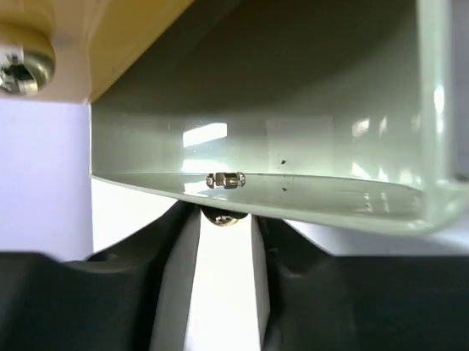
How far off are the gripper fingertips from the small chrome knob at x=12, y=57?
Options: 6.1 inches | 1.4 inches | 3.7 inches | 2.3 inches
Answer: 3.7 inches
